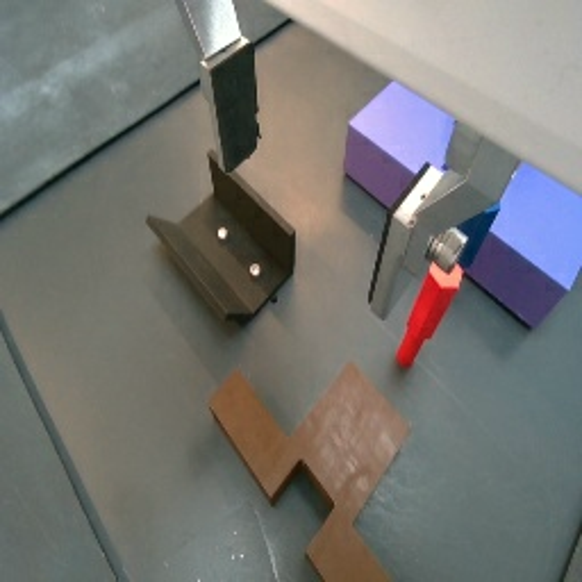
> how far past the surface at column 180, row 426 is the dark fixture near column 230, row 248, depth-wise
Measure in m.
0.071 m
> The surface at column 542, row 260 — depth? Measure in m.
0.299 m
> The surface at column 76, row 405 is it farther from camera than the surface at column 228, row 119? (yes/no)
yes
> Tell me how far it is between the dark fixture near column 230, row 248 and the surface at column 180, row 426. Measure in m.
0.141 m
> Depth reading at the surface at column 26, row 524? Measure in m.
0.237 m
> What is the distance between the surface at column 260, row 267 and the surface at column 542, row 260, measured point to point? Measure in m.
0.250 m
